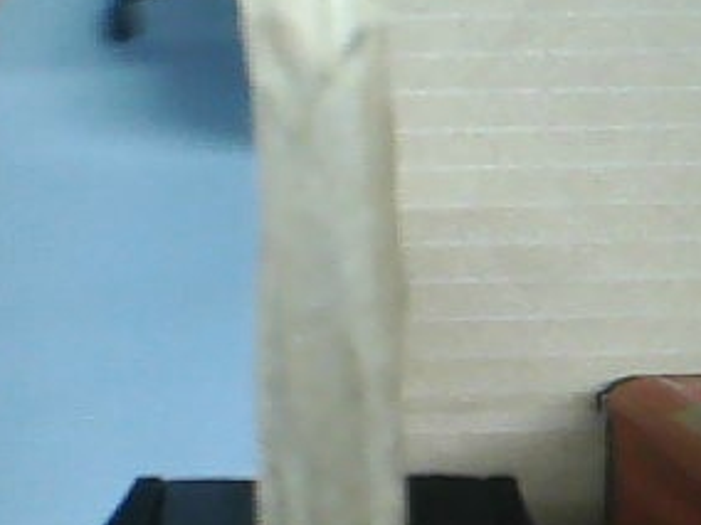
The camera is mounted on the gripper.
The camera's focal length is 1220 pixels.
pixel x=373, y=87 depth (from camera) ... 8.1cm
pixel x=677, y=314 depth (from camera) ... 26.8cm
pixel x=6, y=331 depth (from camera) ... 112.8cm
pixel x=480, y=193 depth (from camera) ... 26.4cm
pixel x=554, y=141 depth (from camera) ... 26.5cm
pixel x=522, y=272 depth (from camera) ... 26.4cm
